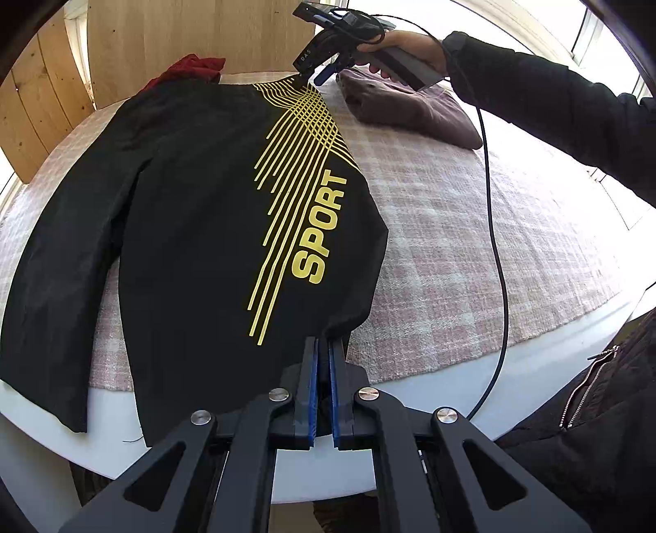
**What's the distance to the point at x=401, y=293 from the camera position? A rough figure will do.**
The distance from the camera to the point at x=401, y=293 is 20 centimeters.

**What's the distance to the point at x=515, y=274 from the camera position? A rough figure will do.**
The distance from the camera to the point at x=515, y=274 is 23 centimeters.

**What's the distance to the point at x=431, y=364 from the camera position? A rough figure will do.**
The distance from the camera to the point at x=431, y=364 is 17 centimeters.

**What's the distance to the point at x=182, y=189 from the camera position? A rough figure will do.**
The distance from the camera to the point at x=182, y=189 is 20 centimeters.

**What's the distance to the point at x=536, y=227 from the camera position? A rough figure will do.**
The distance from the camera to the point at x=536, y=227 is 28 centimeters.

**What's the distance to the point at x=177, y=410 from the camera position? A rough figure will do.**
The distance from the camera to the point at x=177, y=410 is 13 centimeters.

